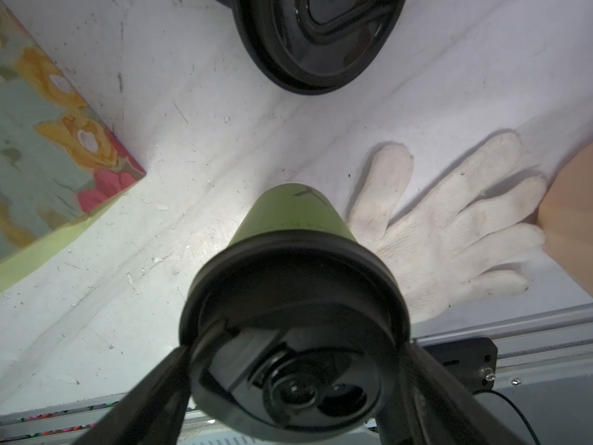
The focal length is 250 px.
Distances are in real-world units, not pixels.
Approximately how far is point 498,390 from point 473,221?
0.700 ft

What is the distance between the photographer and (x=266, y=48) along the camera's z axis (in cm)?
12.1

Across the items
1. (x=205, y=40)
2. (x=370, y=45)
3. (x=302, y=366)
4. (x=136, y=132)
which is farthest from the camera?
(x=136, y=132)

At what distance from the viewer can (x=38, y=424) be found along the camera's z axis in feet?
1.012

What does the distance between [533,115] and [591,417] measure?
0.365m

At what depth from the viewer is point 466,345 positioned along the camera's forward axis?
251 mm

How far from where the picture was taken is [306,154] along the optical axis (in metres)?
0.177

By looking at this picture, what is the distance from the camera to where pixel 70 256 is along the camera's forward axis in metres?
0.208

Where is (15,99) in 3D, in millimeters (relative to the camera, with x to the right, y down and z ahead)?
(-141, -58, 123)

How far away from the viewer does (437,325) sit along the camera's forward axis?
9.66 inches

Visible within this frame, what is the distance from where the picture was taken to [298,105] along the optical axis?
0.164 metres

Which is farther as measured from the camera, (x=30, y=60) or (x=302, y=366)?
(x=30, y=60)

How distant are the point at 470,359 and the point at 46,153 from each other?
0.363 meters

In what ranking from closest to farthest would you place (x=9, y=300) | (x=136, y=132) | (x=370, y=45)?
1. (x=370, y=45)
2. (x=136, y=132)
3. (x=9, y=300)

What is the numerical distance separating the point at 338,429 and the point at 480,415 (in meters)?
0.044

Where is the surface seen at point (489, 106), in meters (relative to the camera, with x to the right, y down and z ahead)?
(0.128, -0.072, 0.166)

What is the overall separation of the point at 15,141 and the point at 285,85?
13.2cm

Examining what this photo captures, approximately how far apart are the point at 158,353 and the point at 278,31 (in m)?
0.283

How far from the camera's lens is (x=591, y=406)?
297 mm

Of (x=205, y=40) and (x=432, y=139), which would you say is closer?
(x=205, y=40)

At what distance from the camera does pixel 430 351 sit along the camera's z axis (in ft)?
0.831

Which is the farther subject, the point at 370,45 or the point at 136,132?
the point at 136,132

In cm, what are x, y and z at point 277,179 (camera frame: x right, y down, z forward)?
(-1.4, -3.0, 18.4)
